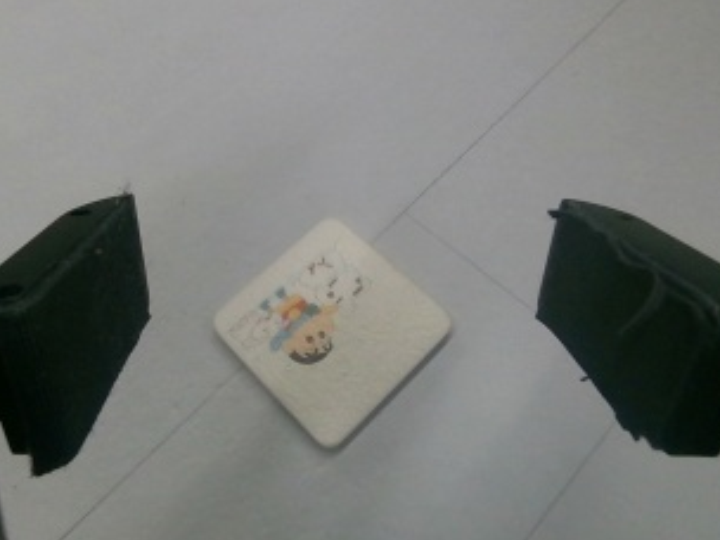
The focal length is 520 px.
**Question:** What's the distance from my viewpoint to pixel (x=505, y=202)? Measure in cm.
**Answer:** 19 centimetres

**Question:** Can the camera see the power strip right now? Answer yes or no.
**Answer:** no

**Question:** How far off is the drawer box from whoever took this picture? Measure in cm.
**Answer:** not found

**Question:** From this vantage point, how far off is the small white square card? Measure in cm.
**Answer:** 16 centimetres

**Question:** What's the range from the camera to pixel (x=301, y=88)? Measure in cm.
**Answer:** 21 centimetres

